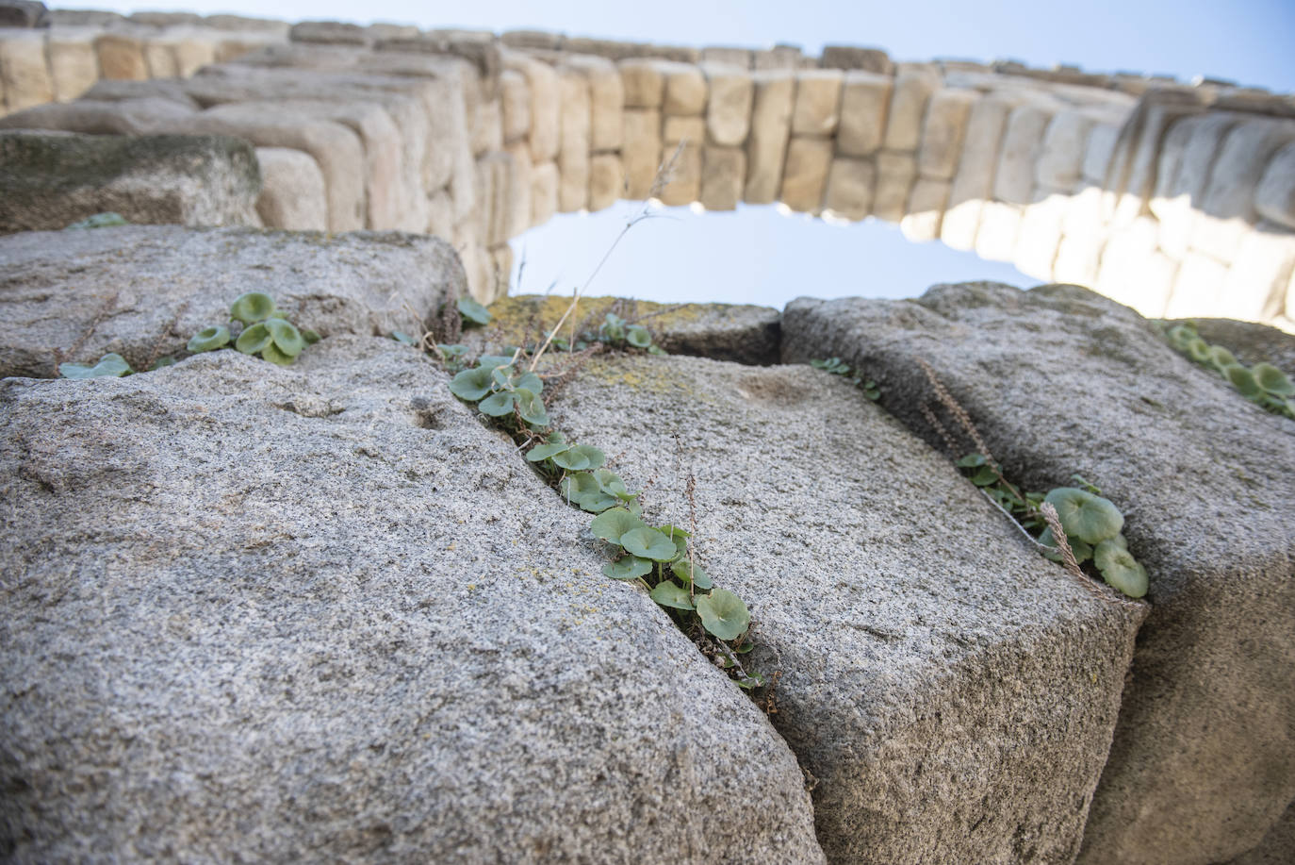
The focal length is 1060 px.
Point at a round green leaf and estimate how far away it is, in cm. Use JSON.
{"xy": [1086, 514], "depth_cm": 59.1}
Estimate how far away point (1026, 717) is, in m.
0.512
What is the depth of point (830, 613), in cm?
51.3
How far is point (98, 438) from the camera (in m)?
0.501
